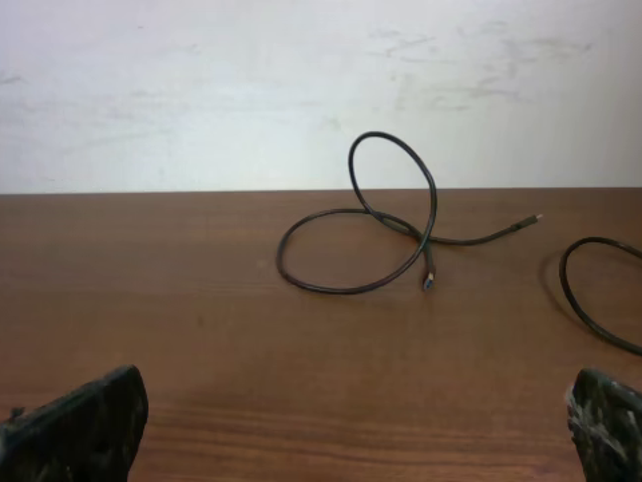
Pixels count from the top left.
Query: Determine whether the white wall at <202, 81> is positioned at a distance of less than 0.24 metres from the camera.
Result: No
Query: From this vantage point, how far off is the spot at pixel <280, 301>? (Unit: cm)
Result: 41.5 centimetres
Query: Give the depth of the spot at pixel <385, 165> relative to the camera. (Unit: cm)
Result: 60.2 centimetres
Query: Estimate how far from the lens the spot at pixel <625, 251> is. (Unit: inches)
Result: 16.9 inches
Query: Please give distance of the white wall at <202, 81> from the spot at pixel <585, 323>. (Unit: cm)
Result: 53.0 centimetres
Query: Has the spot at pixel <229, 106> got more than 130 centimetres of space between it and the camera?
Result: No
